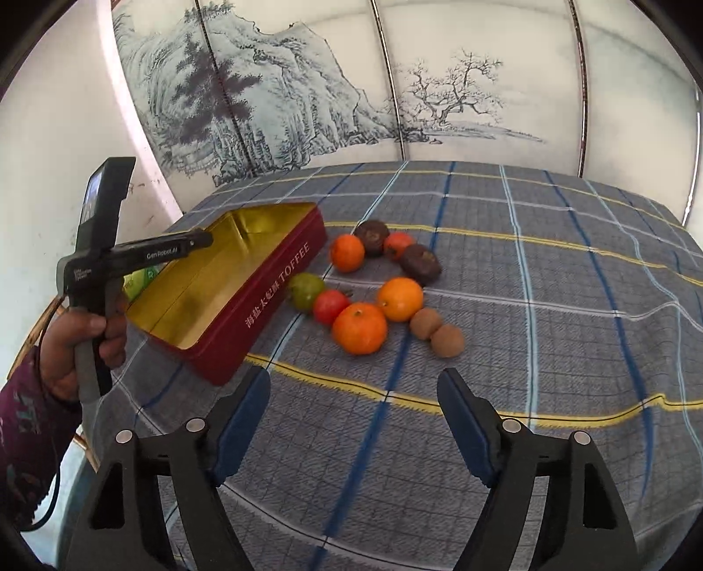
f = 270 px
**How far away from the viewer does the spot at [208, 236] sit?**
26.9 centimeters

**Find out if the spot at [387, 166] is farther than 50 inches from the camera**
no

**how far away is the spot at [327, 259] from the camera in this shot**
31.2 centimeters

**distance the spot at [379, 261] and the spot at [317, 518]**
24.6 centimeters

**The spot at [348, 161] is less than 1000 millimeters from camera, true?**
yes

